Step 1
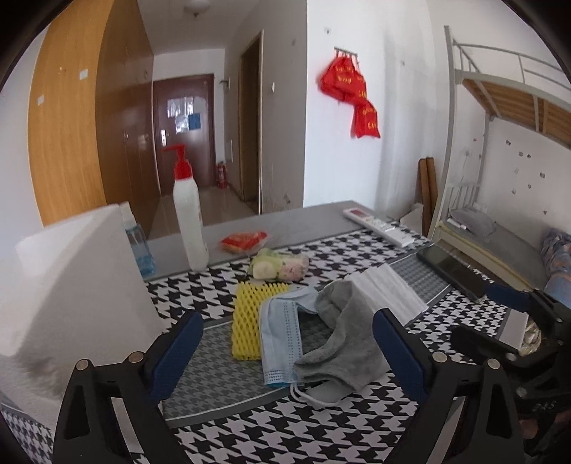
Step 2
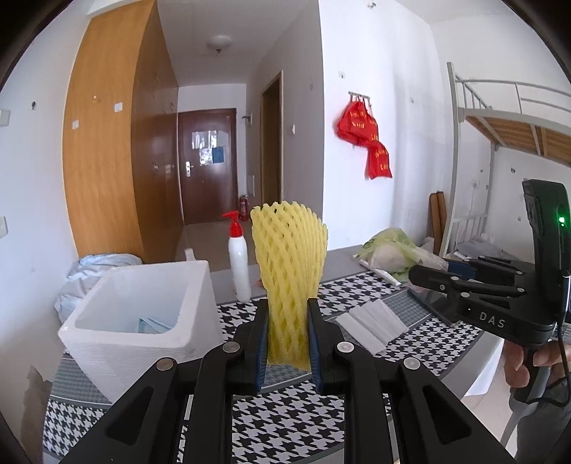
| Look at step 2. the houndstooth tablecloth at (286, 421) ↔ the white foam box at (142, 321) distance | 0.25 m |
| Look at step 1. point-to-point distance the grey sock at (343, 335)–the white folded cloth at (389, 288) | 0.15 m |
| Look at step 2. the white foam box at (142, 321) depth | 0.27 m |
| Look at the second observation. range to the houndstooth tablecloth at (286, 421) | 0.23 m |
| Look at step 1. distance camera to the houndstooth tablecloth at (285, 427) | 0.15 m |
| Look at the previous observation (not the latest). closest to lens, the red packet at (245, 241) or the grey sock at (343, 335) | The grey sock |
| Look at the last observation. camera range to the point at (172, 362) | 0.06 m |
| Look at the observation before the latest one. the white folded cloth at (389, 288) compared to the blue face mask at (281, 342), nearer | The blue face mask |
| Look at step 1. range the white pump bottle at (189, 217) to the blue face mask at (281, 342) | 0.21 m |
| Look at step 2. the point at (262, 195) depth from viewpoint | 2.90 m |
